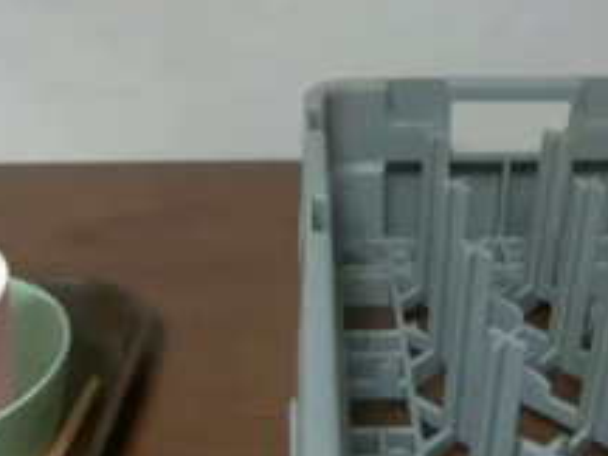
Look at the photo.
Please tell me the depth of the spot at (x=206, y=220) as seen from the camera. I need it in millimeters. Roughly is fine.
538 millimeters from the camera.
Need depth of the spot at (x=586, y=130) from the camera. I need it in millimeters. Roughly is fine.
It's roughly 452 millimeters from the lens.
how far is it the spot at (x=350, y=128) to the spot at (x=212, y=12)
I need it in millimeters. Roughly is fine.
Somewhere around 169 millimeters.
